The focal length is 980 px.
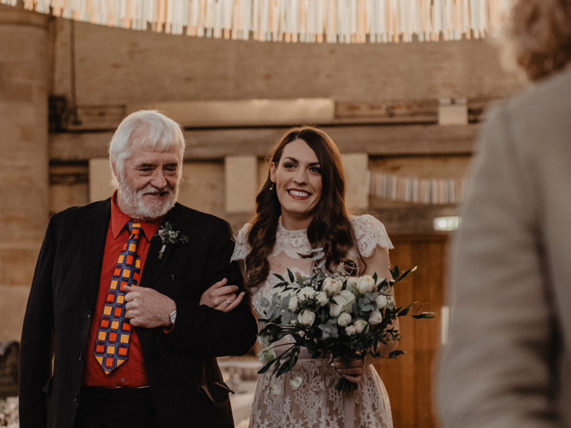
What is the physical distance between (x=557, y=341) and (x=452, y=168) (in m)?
11.2

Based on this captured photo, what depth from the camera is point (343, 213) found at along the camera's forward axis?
13.1 ft

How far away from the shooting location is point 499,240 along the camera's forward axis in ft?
3.37

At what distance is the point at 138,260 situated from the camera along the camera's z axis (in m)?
3.45

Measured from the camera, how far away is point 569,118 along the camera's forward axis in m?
1.04

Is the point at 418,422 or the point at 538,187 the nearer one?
the point at 538,187

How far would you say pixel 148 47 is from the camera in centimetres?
1238

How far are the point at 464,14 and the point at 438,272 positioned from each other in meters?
5.58

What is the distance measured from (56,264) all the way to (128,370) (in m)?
0.47

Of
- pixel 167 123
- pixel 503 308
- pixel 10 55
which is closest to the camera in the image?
pixel 503 308

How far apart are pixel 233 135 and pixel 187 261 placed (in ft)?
28.7

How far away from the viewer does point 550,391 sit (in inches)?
41.6

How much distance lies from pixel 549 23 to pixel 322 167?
2.74 m

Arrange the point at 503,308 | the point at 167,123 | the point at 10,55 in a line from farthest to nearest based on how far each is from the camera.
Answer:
the point at 10,55 > the point at 167,123 > the point at 503,308

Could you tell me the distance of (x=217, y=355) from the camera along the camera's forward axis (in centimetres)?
327

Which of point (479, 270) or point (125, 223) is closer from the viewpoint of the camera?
point (479, 270)

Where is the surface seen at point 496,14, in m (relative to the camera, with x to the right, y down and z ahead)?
(1.58, -1.50, 7.46)

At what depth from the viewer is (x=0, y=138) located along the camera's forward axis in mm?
11511

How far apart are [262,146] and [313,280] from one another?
28.1 ft

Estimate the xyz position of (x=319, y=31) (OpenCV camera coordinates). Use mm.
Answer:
(264, -1437, 7738)

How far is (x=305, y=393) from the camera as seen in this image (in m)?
3.79

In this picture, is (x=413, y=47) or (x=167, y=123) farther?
(x=413, y=47)

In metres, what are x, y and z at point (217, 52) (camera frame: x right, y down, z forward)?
(-0.85, -2.02, 12.29)
